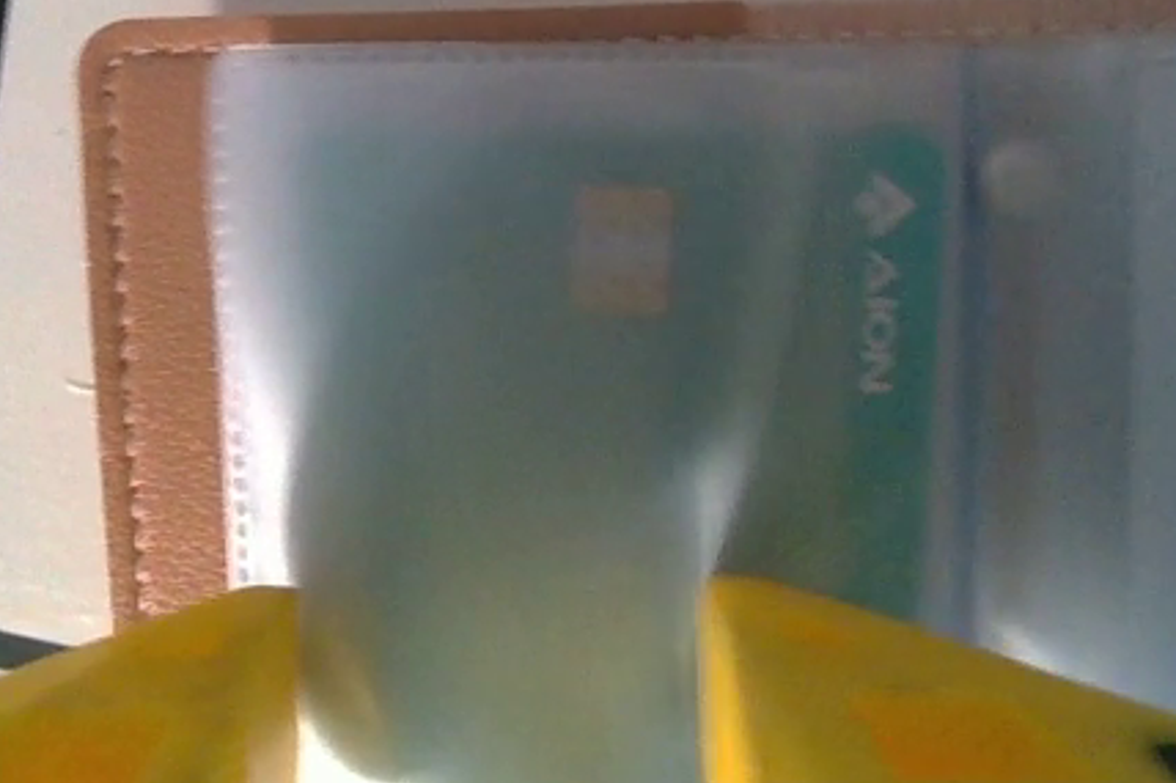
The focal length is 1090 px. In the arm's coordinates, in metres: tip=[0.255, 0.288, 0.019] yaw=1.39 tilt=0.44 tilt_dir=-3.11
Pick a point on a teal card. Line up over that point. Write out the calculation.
Teal card: at (875, 314)
Where the gripper would land: (499, 637)
Error right in the picture ≈ 0.031 m
Error up in the picture ≈ 0.028 m
Picture right, in the arm's axes = (cos(yaw), sin(yaw)) = (cos(1.39), sin(1.39)) = (0.180, 0.984)
Picture up, in the arm's axes = (-sin(yaw), cos(yaw)) = (-0.984, 0.180)
Move = error right · picture right + error up · picture up = 0.031 · (0.180, 0.984) + 0.028 · (-0.984, 0.180) = (-0.022, 0.036) m
Target = tip + move = (0.255, 0.288) + (-0.022, 0.036) = (0.233, 0.324) m
Distance to move = √((-0.022)² + 0.036²) = 0.042 m
Lined up before the move (within 0.02 m)? 0.042 ≥ 0.02, so no
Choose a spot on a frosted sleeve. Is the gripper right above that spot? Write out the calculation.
Frosted sleeve: at (504, 396)
Where the gripper would land: (499, 637)
Error right in the picture ≈ 0.000 m
Error up in the picture ≈ 0.021 m
Picture right, in the arm's axes = (cos(yaw), sin(yaw)) = (cos(1.39), sin(1.39)) = (0.180, 0.984)
Picture up, in the arm's axes = (-sin(yaw), cos(yaw)) = (-0.984, 0.180)
Move = error right · picture right + error up · picture up = 0.000 · (0.180, 0.984) + 0.021 · (-0.984, 0.180) = (-0.021, 0.004) m
Target = tip + move = (0.255, 0.288) + (-0.021, 0.004) = (0.234, 0.292) m
Distance to move = √((-0.021)² + 0.004²) = 0.021 m
Lined up (within 0.02 m)? 0.021 ≥ 0.02, so no
